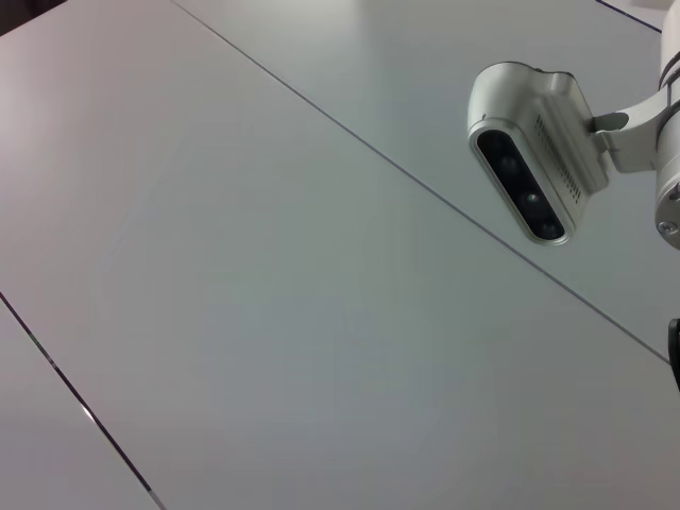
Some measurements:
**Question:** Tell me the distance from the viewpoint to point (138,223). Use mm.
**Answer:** 691 millimeters

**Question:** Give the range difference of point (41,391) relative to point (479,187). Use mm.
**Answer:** -114 millimeters

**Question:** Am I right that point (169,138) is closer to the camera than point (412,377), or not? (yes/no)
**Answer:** no

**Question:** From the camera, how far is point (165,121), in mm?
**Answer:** 778 millimeters

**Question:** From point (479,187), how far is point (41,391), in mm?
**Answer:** 476 millimeters

